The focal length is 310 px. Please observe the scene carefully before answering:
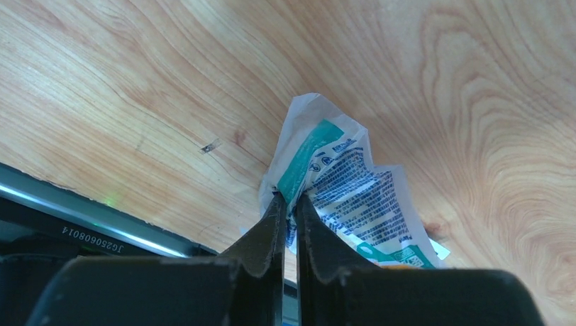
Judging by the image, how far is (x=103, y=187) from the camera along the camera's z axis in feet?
0.491

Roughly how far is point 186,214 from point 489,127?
15.1 centimetres

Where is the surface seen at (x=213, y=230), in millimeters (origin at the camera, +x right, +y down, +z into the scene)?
(-44, 40, 181)

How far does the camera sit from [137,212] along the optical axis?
0.543 feet

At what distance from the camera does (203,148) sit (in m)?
0.130

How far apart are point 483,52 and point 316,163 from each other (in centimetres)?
6.9

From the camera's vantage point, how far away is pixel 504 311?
3.1 cm

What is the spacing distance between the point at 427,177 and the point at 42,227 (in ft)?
0.665

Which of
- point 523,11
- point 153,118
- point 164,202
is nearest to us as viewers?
point 523,11

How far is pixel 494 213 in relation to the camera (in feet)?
0.560

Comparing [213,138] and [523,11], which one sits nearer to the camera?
[523,11]

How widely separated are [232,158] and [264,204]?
29 mm

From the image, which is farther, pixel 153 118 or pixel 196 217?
pixel 196 217

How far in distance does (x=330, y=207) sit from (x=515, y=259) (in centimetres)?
17.6

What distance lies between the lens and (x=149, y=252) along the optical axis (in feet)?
0.640

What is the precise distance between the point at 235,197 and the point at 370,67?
91mm

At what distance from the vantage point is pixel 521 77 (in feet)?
0.346

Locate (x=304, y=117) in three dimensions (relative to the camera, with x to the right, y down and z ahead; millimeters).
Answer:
(6, -17, 116)

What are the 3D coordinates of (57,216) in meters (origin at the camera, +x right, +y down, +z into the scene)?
(-0.126, 0.029, 0.168)

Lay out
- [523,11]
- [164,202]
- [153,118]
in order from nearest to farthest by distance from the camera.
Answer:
[523,11], [153,118], [164,202]

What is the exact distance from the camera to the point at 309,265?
70mm

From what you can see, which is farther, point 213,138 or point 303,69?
point 213,138

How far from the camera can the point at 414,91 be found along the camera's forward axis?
4.32 inches
